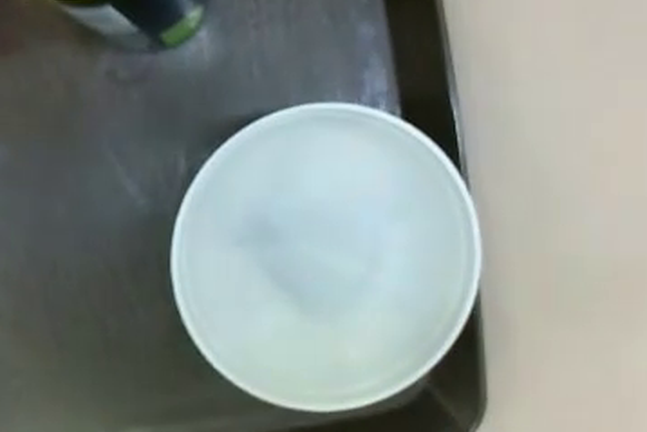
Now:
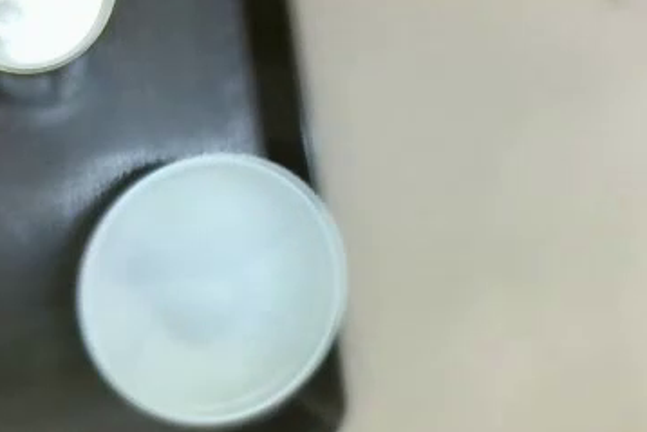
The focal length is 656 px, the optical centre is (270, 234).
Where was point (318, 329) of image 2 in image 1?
[452, 316]
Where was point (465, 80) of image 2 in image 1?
[641, 35]
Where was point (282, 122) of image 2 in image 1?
[419, 72]
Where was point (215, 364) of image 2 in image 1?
[332, 344]
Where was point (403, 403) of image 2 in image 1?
[552, 408]
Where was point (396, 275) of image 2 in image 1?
[555, 259]
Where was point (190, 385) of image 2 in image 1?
[298, 366]
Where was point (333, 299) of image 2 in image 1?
[467, 280]
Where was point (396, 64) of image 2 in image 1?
[560, 12]
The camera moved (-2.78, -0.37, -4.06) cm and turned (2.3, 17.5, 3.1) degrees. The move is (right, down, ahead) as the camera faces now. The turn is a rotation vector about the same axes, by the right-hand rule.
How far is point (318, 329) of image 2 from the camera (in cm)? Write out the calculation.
Same point in image 1: (452, 316)
Lens distortion: small
With the camera's turn undone = (452, 316) rotated by (-2.3, -17.5, -3.1) degrees = (252, 335)
Parallax in x = 252 − 318 = -66 px
Pixels from centre = 252 − 270 = -18 px
Depth = (focal length × move right − pixels from centre × move ahead) / parallax = (656 × (-2.78) − (-18) × (-4.06)) / (-66) = (-1823.68 − 73.08) / (-66) = -1896.76 / (-66) = 28.7 cm
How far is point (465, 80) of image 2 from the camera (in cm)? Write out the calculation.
Same point in image 1: (641, 35)
Lens distortion: too large to triangulate
Estimated depth ≈ 35.9 cm
